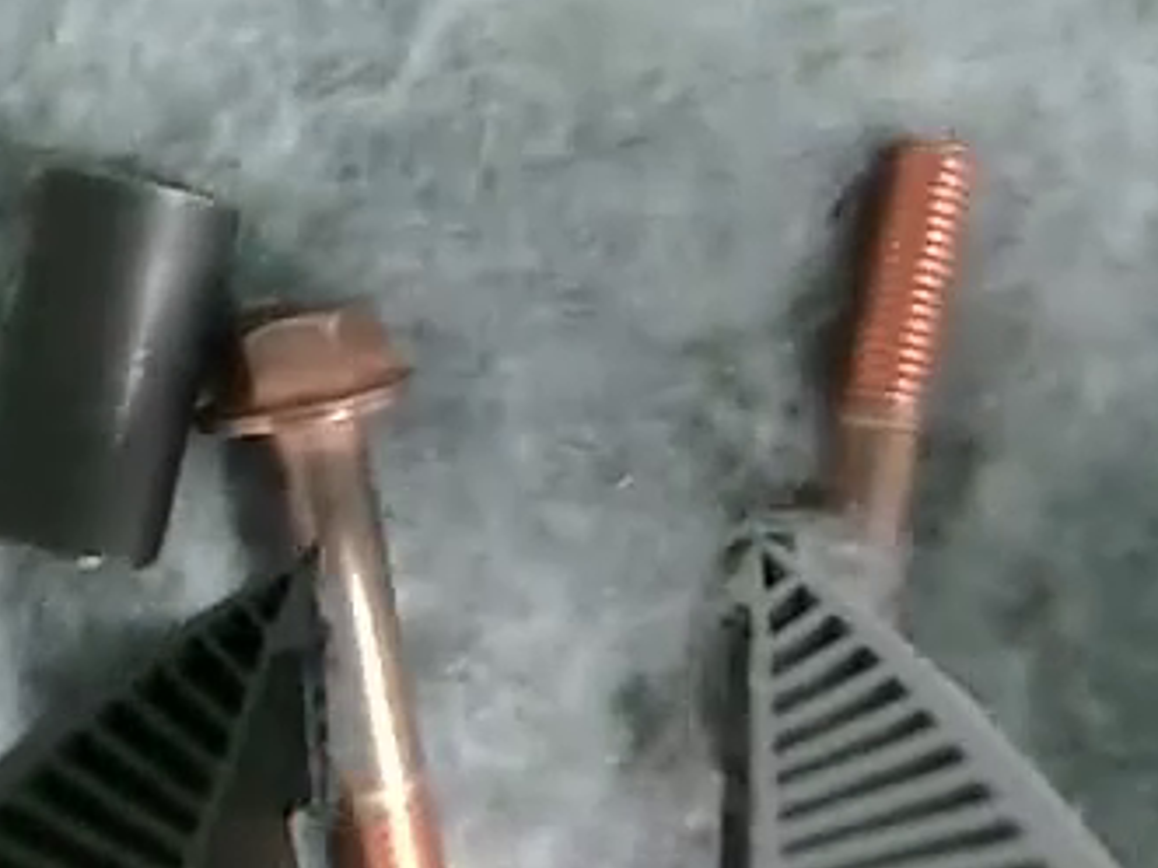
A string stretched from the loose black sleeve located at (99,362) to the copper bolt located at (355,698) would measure 3.9 cm.
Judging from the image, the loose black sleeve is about 3.3 cm long.
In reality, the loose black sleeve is 2.0 cm wide.
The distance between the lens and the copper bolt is 14.5 cm.
